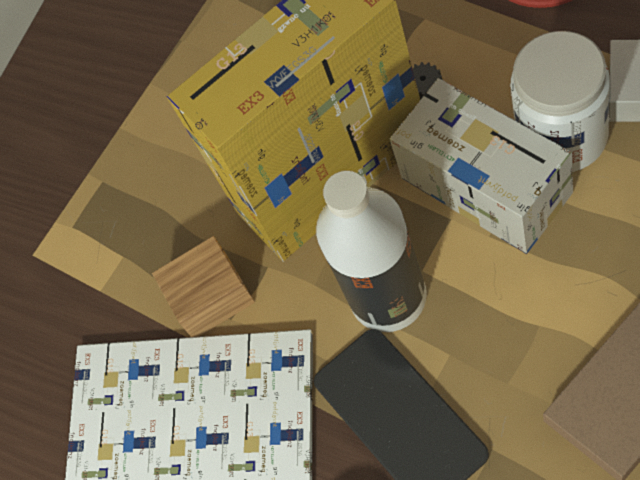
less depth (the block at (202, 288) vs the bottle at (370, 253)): The bottle.
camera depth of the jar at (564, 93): 0.931 m.
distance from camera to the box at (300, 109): 0.897 m.
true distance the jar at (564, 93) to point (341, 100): 0.170 m.
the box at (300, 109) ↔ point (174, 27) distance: 0.318 m.
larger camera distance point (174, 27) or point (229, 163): Point (174, 27).
